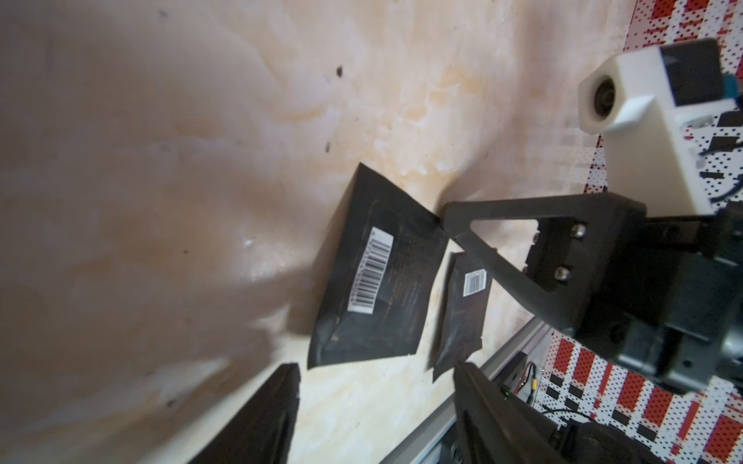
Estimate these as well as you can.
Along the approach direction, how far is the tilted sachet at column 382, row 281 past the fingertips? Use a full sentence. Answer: Ignoring sideways offset, the tilted sachet at column 382, row 281 is ahead of the fingertips along the gripper's axis by 1.7 inches.
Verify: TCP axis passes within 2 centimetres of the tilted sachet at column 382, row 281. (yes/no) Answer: yes
